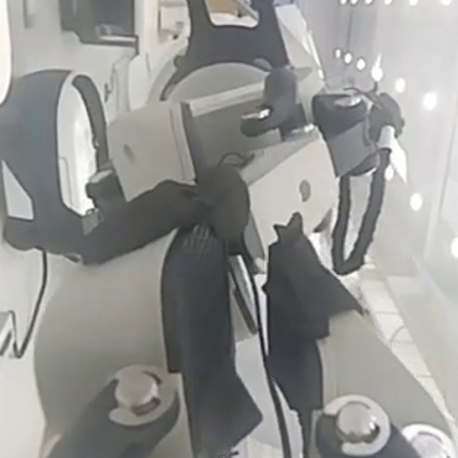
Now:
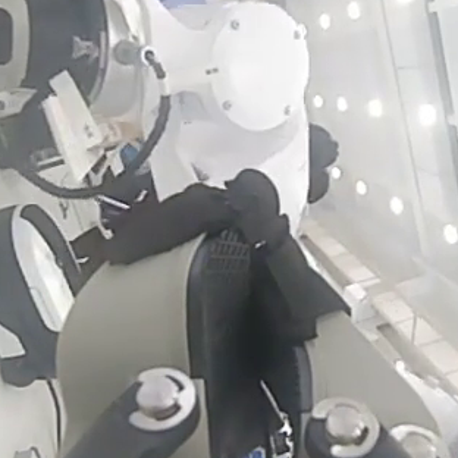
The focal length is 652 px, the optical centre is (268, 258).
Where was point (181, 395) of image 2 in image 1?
moved
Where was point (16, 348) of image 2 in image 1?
[26, 211]
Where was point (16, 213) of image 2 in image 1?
[69, 79]
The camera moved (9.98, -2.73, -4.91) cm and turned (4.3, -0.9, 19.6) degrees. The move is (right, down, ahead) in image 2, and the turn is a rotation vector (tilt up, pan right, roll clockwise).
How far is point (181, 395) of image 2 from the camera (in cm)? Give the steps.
Match in image 1: it moved, so can't triangulate
Depth by eye ≈ 9.8 cm
